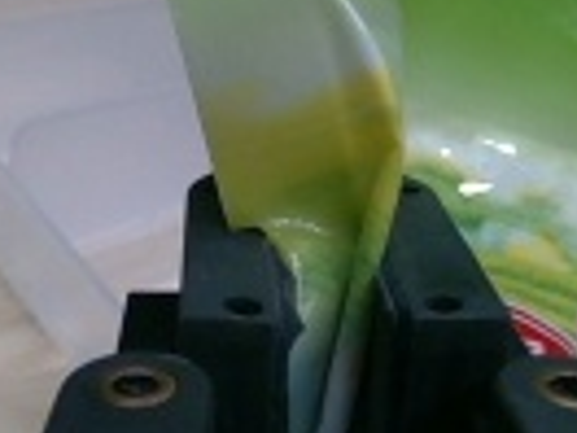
| closer: the spot at (x=325, y=277) or the spot at (x=45, y=356) | The spot at (x=325, y=277) |
| 3D distance between the spot at (x=343, y=155) and the spot at (x=54, y=37) | 0.34 m |
| farther from camera (the spot at (x=54, y=37) vs the spot at (x=330, y=194)) | The spot at (x=54, y=37) |
